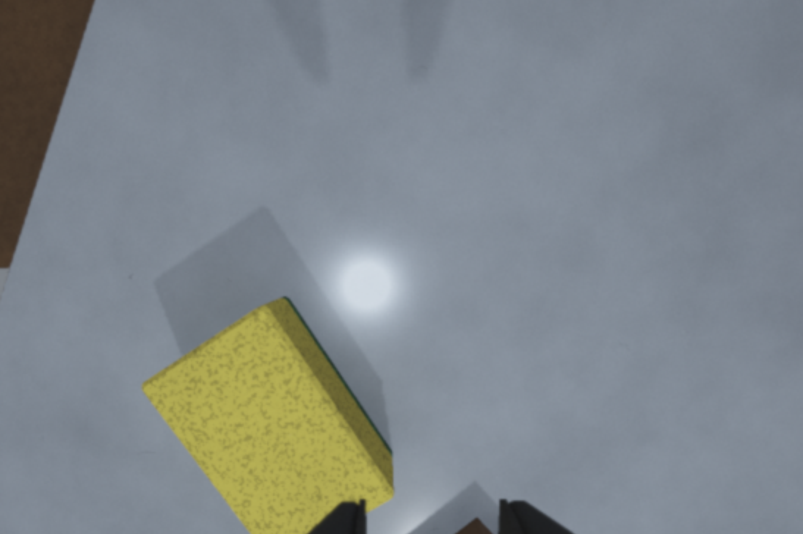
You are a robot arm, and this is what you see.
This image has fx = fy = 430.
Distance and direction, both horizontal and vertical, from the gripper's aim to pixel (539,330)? 6.4 cm to the right, 2.0 cm up
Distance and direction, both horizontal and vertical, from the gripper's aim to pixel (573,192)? 7.5 cm to the right, 8.4 cm up
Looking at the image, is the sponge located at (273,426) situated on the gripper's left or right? Left
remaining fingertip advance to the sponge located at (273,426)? Approx. 7.9 cm
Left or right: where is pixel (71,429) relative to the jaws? Left
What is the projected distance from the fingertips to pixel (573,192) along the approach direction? Approx. 12.1 cm
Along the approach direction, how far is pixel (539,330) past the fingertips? Approx. 12.0 cm
